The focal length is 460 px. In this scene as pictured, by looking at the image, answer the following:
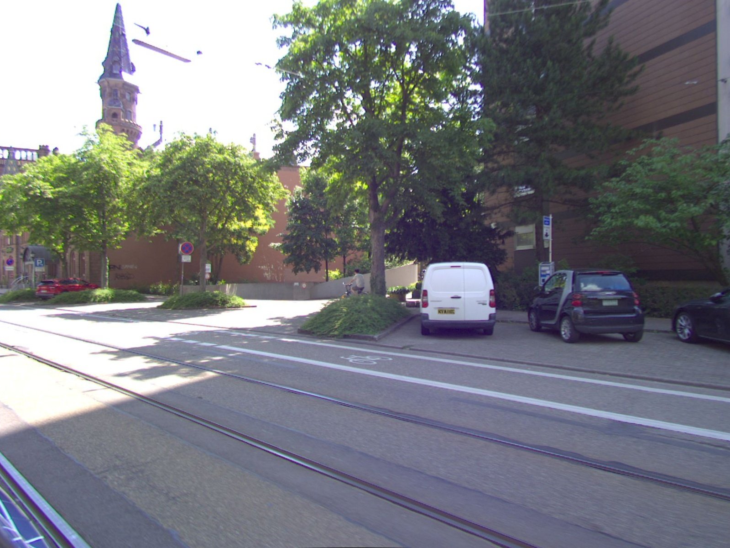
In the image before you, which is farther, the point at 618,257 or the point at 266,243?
the point at 266,243

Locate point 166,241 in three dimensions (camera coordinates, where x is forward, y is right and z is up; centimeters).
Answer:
(3793, -1664, 262)

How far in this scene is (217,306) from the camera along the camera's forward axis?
21.4m

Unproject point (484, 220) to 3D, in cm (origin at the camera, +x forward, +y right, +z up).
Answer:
(1715, 448, 194)

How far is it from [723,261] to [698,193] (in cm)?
208

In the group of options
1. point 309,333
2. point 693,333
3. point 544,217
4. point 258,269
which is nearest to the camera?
point 693,333

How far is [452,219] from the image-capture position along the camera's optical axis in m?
18.4

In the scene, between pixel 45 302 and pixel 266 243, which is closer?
pixel 45 302

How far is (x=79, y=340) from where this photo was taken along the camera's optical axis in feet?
36.0

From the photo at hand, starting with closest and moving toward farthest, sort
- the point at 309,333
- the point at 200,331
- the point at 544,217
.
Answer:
the point at 309,333, the point at 200,331, the point at 544,217

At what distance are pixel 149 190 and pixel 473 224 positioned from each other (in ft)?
48.0

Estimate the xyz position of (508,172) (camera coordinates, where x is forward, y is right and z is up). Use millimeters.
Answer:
(15246, 4801, 3291)

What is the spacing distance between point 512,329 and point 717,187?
23.1ft

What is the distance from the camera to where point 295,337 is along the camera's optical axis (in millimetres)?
11384

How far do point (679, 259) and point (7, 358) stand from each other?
20.0 meters

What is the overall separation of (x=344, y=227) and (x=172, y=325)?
21.0 meters

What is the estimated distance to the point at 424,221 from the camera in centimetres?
1839

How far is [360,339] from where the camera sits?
34.6 feet

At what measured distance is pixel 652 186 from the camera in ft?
41.7

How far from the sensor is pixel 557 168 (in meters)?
16.8

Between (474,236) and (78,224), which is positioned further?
(78,224)

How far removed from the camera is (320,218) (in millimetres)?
36375

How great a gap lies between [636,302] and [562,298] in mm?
1381
